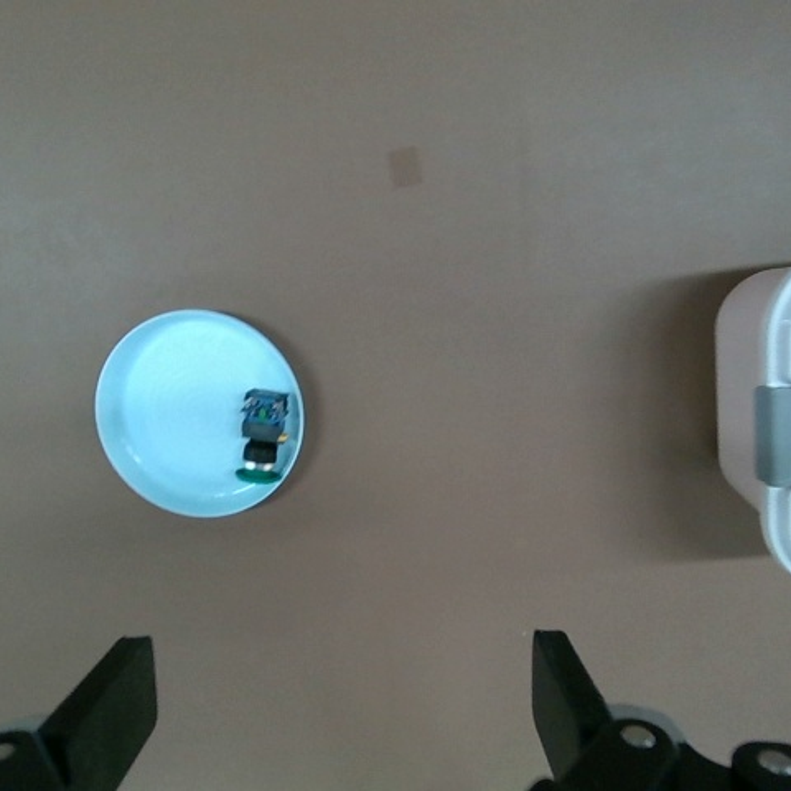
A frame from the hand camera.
Prompt: Are the gripper fingertips closer than 20 cm to the blue plate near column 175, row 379?
Response: No.

